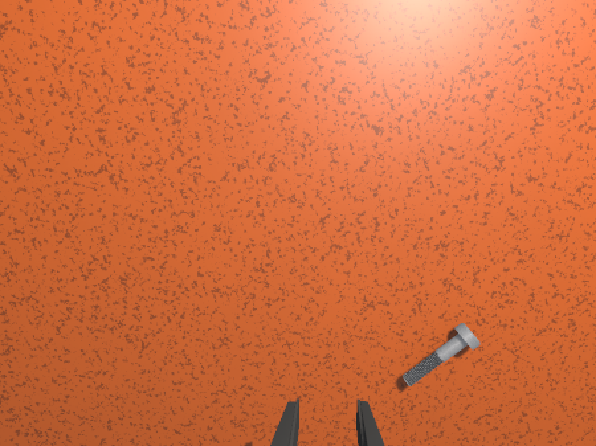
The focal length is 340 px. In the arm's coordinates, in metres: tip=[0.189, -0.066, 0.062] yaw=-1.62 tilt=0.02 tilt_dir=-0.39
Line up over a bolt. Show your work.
Bolt: pixel (443, 354)
Spot straight below the gripper: (328, 296)
Gap right in the picture ≈ 0.082 m
Gap up in the picture ≈ -0.037 m
Picture right, in the arm's axes = (cos(yaw), sin(yaw)) = (cos(-1.62), sin(-1.62)) = (-0.049, -0.999)
Picture up, in the arm's axes = (-sin(yaw), cos(yaw)) = (0.999, -0.049)
Move = gap right * picture right + gap up * picture up = 0.082 * (-0.049, -0.999) + (-0.037) * (0.999, -0.049) = (-0.041, -0.080) m
New position = tip + move = (0.189, -0.066) + (-0.041, -0.080) = (0.148, -0.146) m
Length of the move = sqrt((-0.041)^2 + (-0.080)^2) = 0.090 m
Lined up before the move (within 0.02 m)? 0.090 >= 0.02, so no
